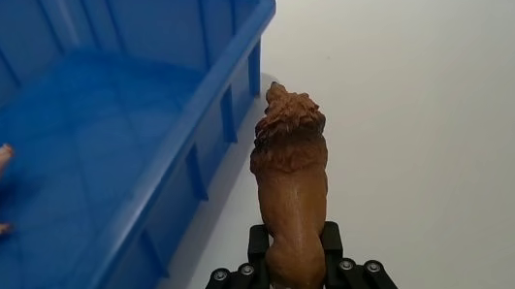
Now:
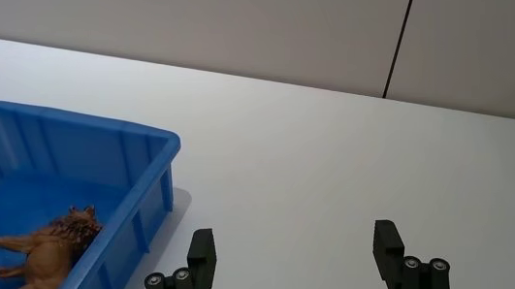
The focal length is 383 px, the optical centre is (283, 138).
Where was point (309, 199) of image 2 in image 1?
[424, 93]
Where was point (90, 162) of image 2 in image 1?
[161, 36]
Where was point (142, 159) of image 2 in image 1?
[224, 30]
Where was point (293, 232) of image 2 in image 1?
[408, 129]
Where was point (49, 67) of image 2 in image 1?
out of view
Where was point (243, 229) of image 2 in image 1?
[346, 123]
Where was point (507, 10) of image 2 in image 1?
out of view
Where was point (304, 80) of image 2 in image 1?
out of view
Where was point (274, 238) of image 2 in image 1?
[385, 135]
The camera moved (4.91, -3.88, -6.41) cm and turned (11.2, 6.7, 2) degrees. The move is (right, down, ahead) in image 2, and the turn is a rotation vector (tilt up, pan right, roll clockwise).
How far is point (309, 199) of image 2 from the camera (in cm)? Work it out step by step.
Same point in image 1: (424, 93)
Lens distortion: small
With the camera's turn undone = (424, 93) rotated by (-11.2, -6.7, -2) degrees = (374, 165)
Shift in x = 374 - 309 = 65 px
Pixels from centre = 374 - 283 = 91 px
Depth = (focal length × move right - pixels from centre × move ahead) / shift = (383 × 4.91 - 91 × (-6.41)) / 65 = (1880.53 - (-583.31)) / 65 = 2463.84 / 65 = 37.9 cm
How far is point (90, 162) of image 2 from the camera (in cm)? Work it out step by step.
Same point in image 1: (161, 36)
Lens distortion: small
With the camera's turn undone = (161, 36) rotated by (-11.2, -6.7, -2) degrees = (112, 116)
Shift in y = 116 - 162 = -46 px
Pixels from centre = 116 - 138 = -22 px
Depth = (focal length × move down - pixels from centre × move ahead) / shift = (383 × (-3.88) - (-22) × (-6.41)) / (-46) = (-1486.04 - 141.02) / (-46) = -1627.06 / (-46) = 35.4 cm
